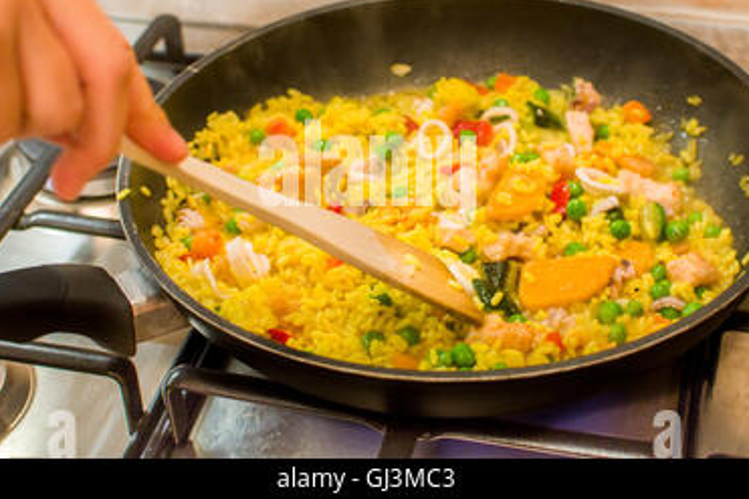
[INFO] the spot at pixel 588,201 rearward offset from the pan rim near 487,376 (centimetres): 14.8
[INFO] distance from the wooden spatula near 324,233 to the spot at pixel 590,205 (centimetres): 15.3
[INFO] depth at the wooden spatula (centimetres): 58.7
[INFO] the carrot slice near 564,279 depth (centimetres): 63.3
